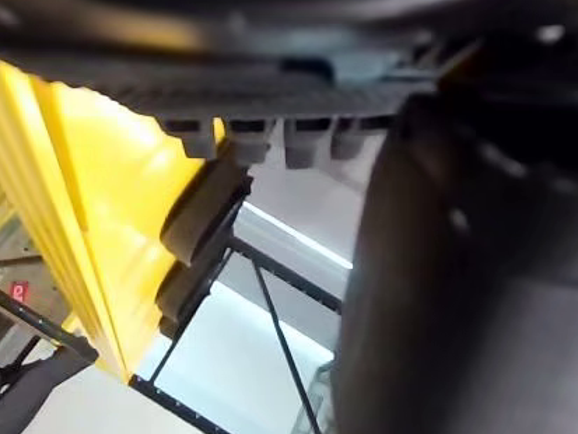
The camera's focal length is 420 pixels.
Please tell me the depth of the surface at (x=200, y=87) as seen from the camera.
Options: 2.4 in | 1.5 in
2.4 in
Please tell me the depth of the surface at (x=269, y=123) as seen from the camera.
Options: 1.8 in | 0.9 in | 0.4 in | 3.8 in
3.8 in
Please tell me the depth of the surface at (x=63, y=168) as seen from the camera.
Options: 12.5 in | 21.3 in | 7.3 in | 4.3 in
7.3 in
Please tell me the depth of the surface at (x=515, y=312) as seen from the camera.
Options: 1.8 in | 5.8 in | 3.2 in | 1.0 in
1.8 in
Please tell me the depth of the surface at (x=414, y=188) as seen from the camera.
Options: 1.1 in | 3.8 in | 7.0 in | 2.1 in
2.1 in
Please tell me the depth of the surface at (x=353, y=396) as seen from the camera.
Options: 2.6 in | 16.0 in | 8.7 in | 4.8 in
2.6 in
